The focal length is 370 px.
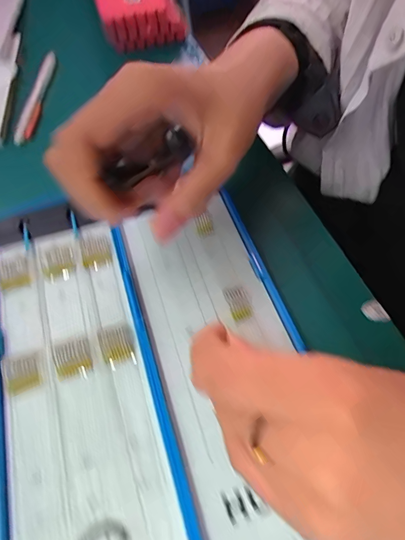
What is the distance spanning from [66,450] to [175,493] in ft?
0.203

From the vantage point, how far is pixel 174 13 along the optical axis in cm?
40.9

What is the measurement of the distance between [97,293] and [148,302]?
35 mm

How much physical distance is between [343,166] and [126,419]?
270mm

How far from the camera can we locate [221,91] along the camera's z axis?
205 mm

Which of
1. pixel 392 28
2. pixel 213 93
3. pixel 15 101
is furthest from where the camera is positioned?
pixel 15 101

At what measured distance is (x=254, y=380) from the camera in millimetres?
124

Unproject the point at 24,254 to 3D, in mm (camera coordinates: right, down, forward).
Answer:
(-125, -11, 260)

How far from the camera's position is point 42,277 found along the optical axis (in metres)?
0.253

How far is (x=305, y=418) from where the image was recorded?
11.6cm

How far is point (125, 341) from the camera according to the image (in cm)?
22.4

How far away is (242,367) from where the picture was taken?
12.6 centimetres

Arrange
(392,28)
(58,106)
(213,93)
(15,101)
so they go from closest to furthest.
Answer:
(213,93), (392,28), (15,101), (58,106)

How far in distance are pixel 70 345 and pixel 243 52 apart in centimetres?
22.3

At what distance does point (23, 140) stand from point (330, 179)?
0.922 feet

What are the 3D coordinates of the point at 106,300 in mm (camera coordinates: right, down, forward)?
(-62, 20, 241)

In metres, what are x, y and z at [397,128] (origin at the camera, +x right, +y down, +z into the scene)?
(0.159, -0.115, 0.302)

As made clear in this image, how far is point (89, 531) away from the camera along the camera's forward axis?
178 mm

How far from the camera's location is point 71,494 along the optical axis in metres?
0.186

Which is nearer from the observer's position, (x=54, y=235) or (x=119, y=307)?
(x=119, y=307)

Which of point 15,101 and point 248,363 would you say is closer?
point 248,363

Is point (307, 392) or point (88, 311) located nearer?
point (307, 392)

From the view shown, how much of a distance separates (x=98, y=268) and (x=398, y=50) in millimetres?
229
